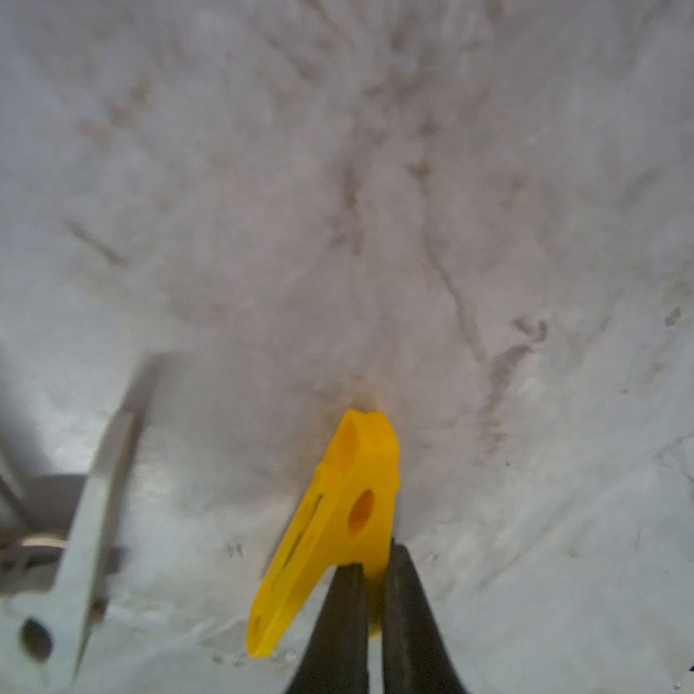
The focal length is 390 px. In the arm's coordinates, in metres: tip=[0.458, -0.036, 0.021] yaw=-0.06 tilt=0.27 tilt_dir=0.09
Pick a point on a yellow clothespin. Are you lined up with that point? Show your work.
Yellow clothespin: at (327, 528)
Going straight down, the gripper lands at: (374, 549)
Offset right in the image ≈ -0.012 m
Offset up in the image ≈ 0.023 m
Image right, in the arm's axes = (cos(yaw), sin(yaw)) = (cos(-0.06), sin(-0.06)) = (0.998, -0.060)
Image up, in the arm's axes = (-sin(yaw), cos(yaw)) = (0.060, 0.998)
Move = offset right × image right + offset up × image up = -0.012 × (0.998, -0.060) + 0.023 × (0.060, 0.998) = (-0.011, 0.024) m
Target = tip + move = (0.458, -0.036) + (-0.011, 0.024) = (0.447, -0.012) m
Distance to move = √((-0.011)² + 0.024²) = 0.026 m
Lined up (within 0.02 m)? 0.026 ≥ 0.02, so no
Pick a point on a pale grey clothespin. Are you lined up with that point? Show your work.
Pale grey clothespin: at (76, 540)
Going straight down, the gripper lands at: (374, 549)
Offset right in the image ≈ -0.053 m
Offset up in the image ≈ 0.032 m
Image right, in the arm's axes = (cos(yaw), sin(yaw)) = (cos(-0.06), sin(-0.06)) = (0.998, -0.060)
Image up, in the arm's axes = (-sin(yaw), cos(yaw)) = (0.060, 0.998)
Move = offset right × image right + offset up × image up = -0.053 × (0.998, -0.060) + 0.032 × (0.060, 0.998) = (-0.051, 0.035) m
Target = tip + move = (0.458, -0.036) + (-0.051, 0.035) = (0.407, -0.001) m
Distance to move = √((-0.051)² + 0.035²) = 0.062 m
Lined up (within 0.02 m)? 0.062 ≥ 0.02, so no
